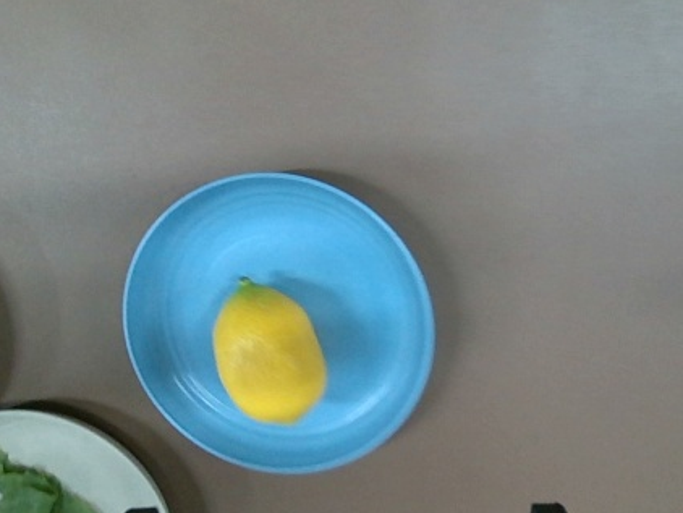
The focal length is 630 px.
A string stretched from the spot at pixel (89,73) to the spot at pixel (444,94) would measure 8.8 in.
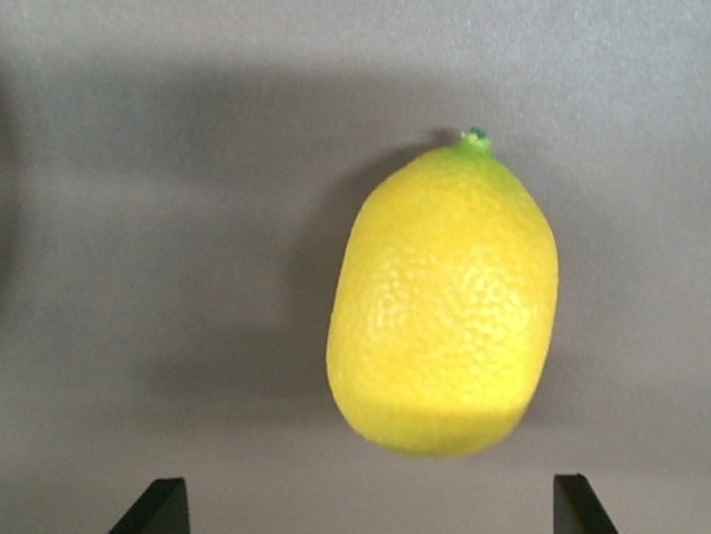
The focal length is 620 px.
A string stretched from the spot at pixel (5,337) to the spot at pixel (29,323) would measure 0.4 in.
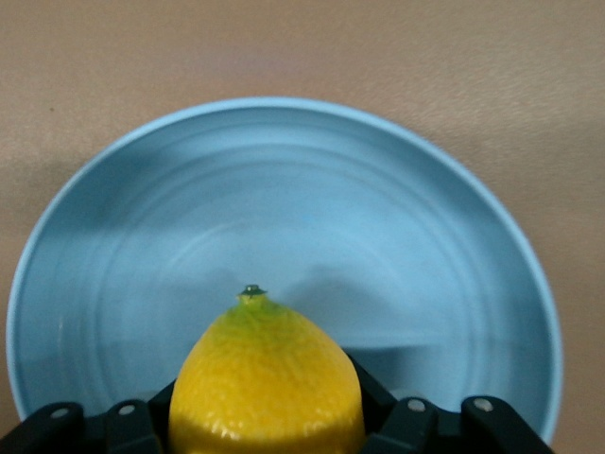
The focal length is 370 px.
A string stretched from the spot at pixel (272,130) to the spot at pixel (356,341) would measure 3.5 in.
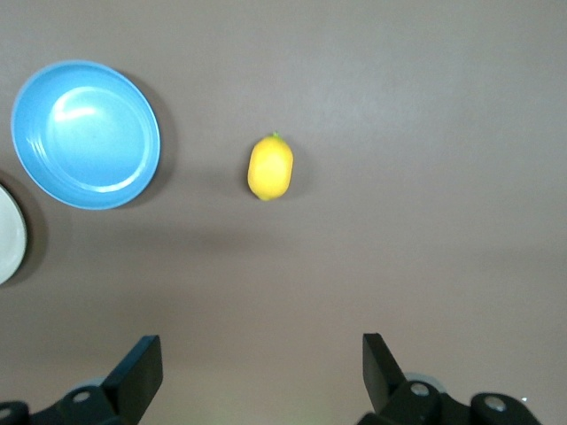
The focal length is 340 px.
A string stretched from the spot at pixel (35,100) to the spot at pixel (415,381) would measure 21.9 in.
